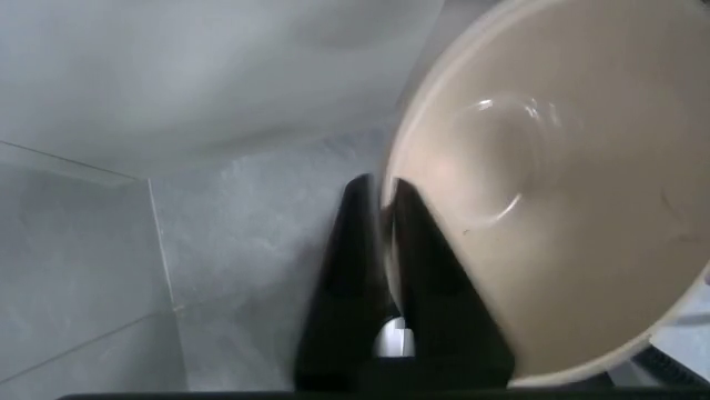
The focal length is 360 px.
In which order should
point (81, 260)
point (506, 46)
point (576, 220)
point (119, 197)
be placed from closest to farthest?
point (506, 46) → point (576, 220) → point (81, 260) → point (119, 197)

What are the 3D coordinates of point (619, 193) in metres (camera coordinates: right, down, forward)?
(0.128, -0.005, 0.173)

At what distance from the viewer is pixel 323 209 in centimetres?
68.5

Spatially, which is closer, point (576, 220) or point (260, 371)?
point (576, 220)

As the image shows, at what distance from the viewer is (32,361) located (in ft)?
1.137

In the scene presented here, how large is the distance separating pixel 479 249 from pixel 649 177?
0.083 m

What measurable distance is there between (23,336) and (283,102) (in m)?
0.344

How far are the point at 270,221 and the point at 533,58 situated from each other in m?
0.572

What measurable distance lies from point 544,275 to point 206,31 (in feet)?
0.862

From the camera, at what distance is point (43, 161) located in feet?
1.269

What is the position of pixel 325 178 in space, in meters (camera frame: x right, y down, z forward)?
(-0.054, -0.050, 0.686)

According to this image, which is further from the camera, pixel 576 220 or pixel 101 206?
pixel 101 206

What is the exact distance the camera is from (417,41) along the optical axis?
0.358 meters

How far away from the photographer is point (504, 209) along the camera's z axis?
0.194 m

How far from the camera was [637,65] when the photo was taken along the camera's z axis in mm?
148

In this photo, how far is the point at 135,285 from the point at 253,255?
0.629 ft

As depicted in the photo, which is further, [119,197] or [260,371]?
[260,371]

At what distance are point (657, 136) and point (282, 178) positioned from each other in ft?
1.912

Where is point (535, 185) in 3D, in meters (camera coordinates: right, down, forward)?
(0.095, -0.010, 0.190)

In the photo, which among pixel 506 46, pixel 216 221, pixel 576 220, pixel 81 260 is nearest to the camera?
pixel 506 46

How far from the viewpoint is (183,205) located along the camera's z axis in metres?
0.653

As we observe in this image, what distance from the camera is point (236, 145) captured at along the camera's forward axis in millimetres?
528

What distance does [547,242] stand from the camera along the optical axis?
0.188m
